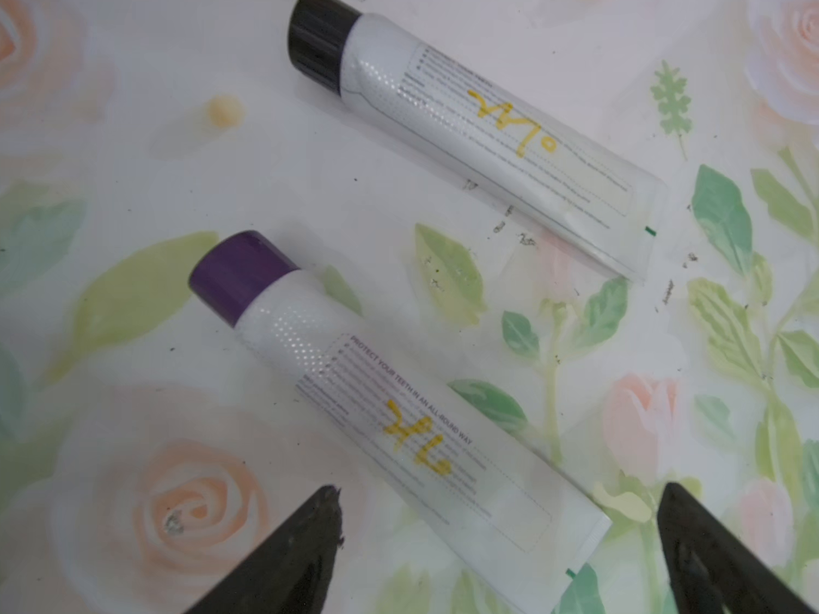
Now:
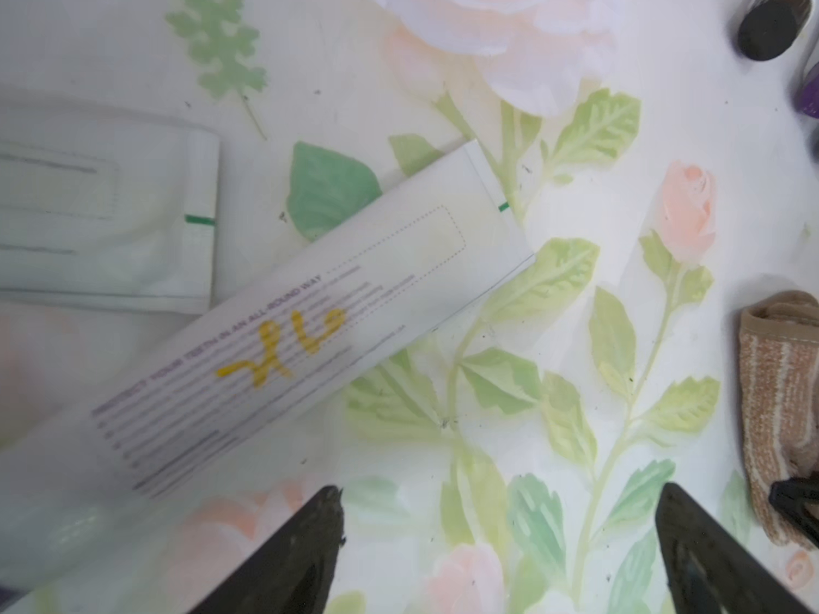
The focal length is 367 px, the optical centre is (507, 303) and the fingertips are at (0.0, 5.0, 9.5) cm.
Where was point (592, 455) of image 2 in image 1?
out of view
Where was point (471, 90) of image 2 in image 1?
[802, 147]
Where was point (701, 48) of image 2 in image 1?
out of view
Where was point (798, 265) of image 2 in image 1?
out of view
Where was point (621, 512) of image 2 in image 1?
out of view
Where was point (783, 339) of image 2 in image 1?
out of view
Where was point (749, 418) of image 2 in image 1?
out of view
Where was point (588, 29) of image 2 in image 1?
out of view
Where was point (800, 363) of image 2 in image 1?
out of view
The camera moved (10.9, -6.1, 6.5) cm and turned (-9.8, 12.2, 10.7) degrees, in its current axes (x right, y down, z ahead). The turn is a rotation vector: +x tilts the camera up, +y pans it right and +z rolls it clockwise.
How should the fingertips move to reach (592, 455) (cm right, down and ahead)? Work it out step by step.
Match in image 1: out of view, so can't triangulate
Depth ≈ 16.1 cm
Right of the camera ≈ 3.8 cm
Down from the camera ≈ 6.3 cm
From the fingertips = (right, down, depth) − fingertips = (3.8, 6.3, 16.1) − (0.0, 5.0, 9.5) = (3.8, 1.3, 6.6) cm
Between the fingers? no
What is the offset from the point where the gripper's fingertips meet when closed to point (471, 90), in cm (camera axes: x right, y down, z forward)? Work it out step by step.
Match in image 1: (802, 147)
Lens distortion: small
Corrected for the turn = (802, 147) rotated by (9.8, -12.2, -10.7) degrees = (675, 48)
Parallax in x = 675 − 471 = 204 px
Pixels from centre = 675 − 507 = 168 px
Depth = (focal length × move right − pixels from centre × move ahead) / parallax = (367 × 10.9 − 168 × 6.5) / 204 = (4000.3 − 1092) / 204 = 2908.3 / 204 = 14.3 cm
Right of the camera ≈ -1.4 cm
Down from the camera ≈ -7.8 cm
From the fingertips = (right, down, depth) − fingertips = (-1.4, -7.8, 14.3) − (0.0, 5.0, 9.5) = (-1.4, -12.8, 4.8) cm
Between the fingers? no
